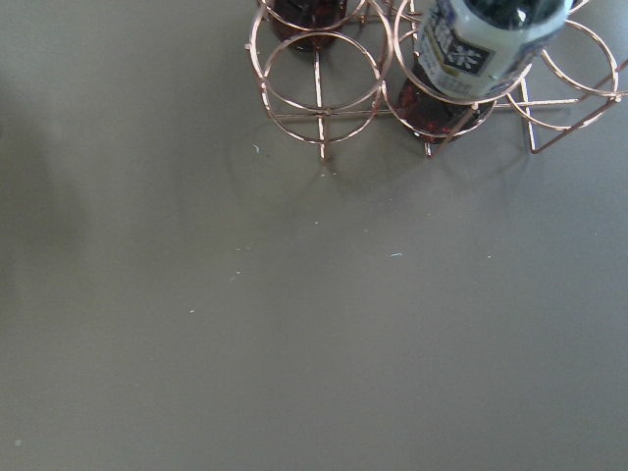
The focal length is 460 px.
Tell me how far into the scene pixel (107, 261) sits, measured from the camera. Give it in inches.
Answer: It's roughly 14.9 in from the lens.
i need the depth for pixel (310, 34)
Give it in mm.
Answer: Depth: 357 mm.
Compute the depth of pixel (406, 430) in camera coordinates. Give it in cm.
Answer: Maybe 36.3 cm.
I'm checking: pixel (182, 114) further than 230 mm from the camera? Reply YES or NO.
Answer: YES
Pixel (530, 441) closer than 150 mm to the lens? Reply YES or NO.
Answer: NO
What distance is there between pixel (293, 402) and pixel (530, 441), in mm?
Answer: Close to 191 mm.
